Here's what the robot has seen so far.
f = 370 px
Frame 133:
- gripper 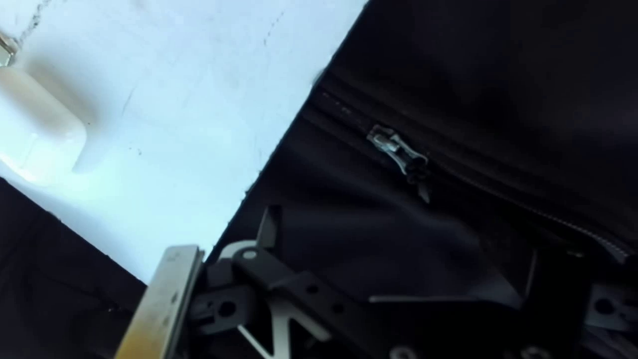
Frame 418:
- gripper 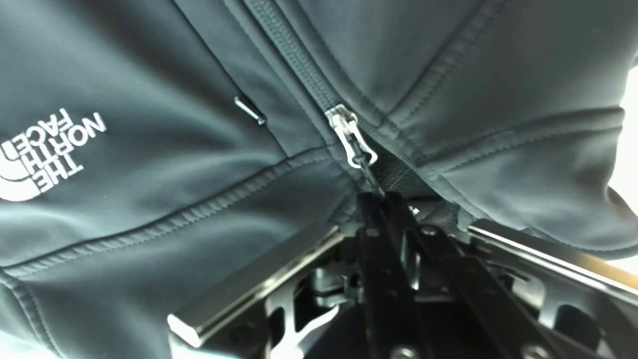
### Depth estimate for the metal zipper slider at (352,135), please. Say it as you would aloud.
sixteen centimetres

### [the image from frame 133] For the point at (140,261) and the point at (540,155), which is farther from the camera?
the point at (140,261)

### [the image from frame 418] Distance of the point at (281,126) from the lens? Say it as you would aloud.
seventeen centimetres

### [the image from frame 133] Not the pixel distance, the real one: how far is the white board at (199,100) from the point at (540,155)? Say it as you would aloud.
fifteen centimetres

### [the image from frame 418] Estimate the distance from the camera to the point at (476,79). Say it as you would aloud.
fifteen centimetres

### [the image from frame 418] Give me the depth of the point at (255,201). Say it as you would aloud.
seventeen centimetres

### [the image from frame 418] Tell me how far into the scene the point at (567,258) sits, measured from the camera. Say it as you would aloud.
eleven centimetres

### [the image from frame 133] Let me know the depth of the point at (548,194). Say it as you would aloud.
fifteen centimetres

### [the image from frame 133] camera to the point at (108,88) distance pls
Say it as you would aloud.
seventeen centimetres

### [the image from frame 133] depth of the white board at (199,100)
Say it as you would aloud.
seventeen centimetres

